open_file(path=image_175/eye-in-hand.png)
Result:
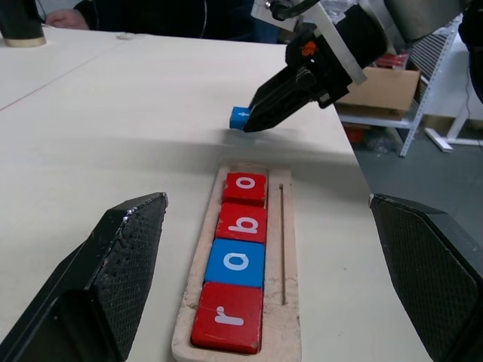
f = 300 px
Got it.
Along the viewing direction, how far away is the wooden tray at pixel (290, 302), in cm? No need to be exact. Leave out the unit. 16
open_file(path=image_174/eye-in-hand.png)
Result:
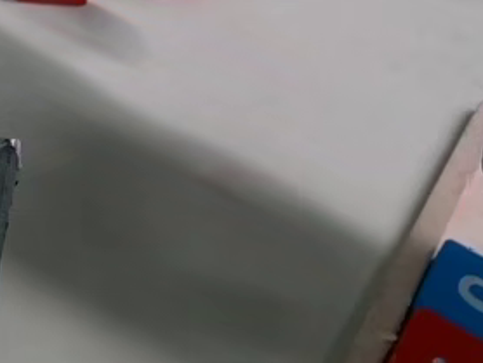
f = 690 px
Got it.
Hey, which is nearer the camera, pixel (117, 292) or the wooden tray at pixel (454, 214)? pixel (117, 292)
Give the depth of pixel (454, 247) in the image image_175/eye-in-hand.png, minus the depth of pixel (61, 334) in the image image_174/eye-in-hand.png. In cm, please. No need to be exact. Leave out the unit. -11
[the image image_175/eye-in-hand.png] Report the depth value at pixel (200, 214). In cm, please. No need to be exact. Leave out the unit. 21
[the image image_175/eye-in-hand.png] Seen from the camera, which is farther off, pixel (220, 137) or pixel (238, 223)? pixel (220, 137)
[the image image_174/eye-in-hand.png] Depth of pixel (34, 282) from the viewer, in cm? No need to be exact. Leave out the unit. 18
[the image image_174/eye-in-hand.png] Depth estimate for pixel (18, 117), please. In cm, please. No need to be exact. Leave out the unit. 22
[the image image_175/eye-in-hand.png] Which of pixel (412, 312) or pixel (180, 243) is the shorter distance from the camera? pixel (412, 312)
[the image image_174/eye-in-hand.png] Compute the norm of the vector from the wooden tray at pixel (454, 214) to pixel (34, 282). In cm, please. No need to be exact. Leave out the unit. 14
